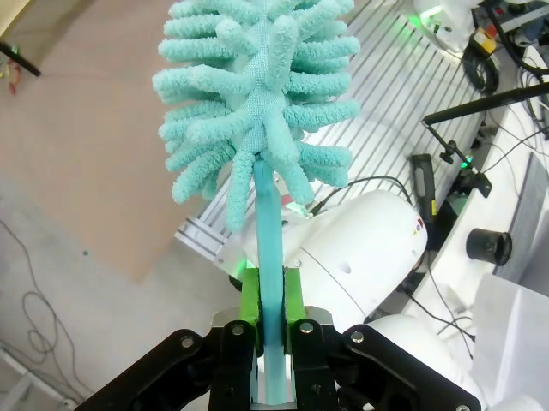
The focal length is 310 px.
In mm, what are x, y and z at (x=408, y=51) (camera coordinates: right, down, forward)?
(363, -435, 723)

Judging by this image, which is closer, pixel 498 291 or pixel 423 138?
pixel 498 291

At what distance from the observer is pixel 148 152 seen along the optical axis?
480mm

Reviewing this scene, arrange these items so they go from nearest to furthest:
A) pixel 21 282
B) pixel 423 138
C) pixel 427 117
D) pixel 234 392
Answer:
1. pixel 234 392
2. pixel 427 117
3. pixel 423 138
4. pixel 21 282

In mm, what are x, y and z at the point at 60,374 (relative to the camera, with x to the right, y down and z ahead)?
(-1215, 928, 1265)

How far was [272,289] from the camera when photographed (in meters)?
0.121

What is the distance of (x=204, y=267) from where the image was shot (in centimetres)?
139.6

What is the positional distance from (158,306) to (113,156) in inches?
42.91

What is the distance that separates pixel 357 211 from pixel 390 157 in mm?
466

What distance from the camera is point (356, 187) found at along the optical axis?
713mm

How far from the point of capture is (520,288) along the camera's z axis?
0.450 meters

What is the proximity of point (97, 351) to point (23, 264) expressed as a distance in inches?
23.51

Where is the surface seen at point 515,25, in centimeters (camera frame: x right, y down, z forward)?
(147.4, -114.3, 124.4)

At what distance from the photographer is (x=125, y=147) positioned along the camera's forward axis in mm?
471

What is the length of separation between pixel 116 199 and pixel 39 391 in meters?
1.728

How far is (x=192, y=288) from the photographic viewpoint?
138.9 centimetres

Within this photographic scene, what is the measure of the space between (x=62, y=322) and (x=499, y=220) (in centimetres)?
189.0

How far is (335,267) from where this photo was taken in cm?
30.2

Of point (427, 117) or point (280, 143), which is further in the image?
point (427, 117)

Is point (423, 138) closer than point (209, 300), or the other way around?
point (423, 138)

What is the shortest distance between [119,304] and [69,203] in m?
1.062

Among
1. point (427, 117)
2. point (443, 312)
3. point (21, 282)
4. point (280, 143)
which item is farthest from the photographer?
point (21, 282)

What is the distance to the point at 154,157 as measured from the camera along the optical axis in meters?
0.483
